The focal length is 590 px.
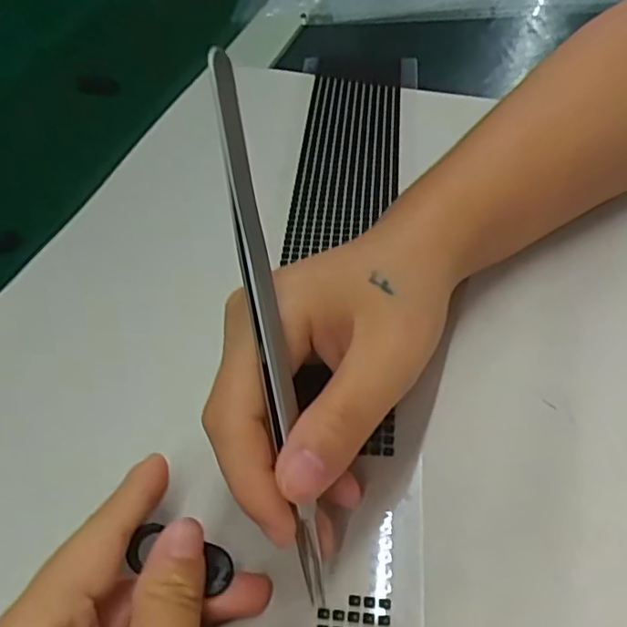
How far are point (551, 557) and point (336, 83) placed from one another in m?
0.293

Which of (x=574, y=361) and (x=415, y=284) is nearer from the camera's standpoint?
(x=415, y=284)

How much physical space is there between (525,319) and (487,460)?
67 millimetres

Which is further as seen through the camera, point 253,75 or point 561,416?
point 253,75

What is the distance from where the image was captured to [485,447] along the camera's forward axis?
0.681 ft

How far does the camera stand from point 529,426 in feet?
0.695

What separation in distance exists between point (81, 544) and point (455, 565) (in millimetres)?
110

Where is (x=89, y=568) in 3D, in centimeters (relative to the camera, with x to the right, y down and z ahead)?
(-5.8, 6.6, 15.3)

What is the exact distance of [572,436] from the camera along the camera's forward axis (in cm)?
20.9

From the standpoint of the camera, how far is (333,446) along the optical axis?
15.7 cm

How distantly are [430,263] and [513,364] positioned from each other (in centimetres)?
6.0

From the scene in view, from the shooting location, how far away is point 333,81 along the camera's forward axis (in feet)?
1.206

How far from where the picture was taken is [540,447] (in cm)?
20.7

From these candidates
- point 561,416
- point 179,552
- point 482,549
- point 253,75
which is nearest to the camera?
point 179,552

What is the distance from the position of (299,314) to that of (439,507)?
0.083m

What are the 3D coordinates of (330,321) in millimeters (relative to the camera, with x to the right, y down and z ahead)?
(5, 2, 173)

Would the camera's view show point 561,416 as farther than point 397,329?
Yes

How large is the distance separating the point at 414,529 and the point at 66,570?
10.4 centimetres

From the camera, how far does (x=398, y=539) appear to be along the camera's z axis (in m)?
0.190

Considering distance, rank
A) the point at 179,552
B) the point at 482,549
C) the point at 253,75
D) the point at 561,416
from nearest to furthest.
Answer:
the point at 179,552
the point at 482,549
the point at 561,416
the point at 253,75

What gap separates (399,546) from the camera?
189 mm

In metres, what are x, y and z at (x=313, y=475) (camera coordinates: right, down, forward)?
(0.000, 0.042, 0.154)

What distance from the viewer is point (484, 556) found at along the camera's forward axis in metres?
0.185
